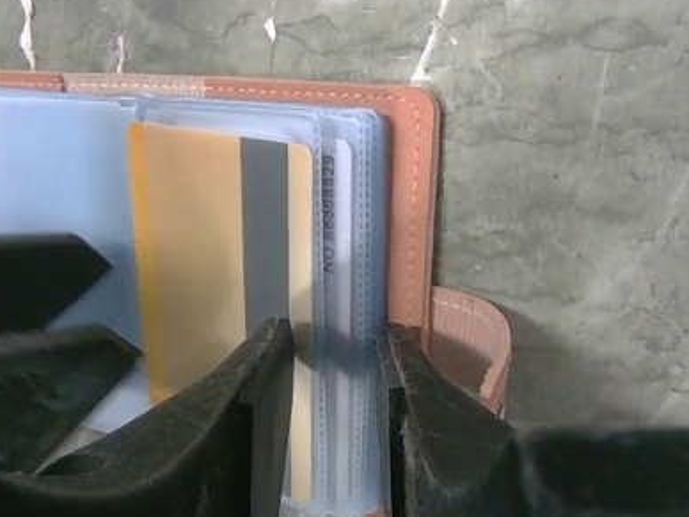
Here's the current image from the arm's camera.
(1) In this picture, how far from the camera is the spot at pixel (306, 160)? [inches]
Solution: That's 5.6 inches.
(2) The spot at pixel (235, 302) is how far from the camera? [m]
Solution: Roughly 0.162 metres.
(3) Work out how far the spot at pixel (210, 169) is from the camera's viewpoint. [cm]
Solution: 15.5 centimetres or so.
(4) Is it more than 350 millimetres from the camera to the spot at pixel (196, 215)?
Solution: No.
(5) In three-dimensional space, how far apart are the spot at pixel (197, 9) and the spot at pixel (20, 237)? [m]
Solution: Just about 0.070 metres.
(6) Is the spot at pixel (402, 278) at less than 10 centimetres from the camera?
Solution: No.
